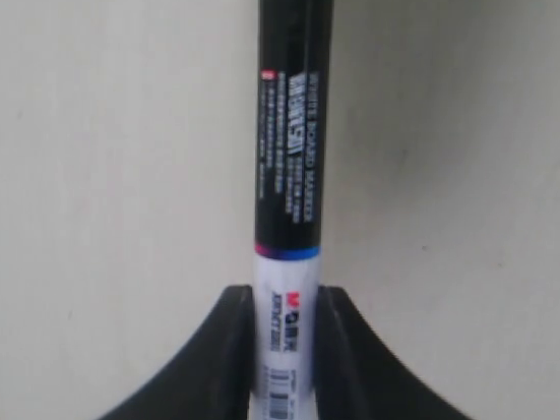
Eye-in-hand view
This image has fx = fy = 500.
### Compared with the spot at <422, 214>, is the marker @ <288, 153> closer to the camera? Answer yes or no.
yes

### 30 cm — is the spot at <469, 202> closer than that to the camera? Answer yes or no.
yes

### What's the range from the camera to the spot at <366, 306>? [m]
0.161 m

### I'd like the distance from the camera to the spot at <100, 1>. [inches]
5.6 in

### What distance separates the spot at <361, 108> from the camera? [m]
0.135 m

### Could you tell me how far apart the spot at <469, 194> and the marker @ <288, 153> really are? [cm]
6.5 cm

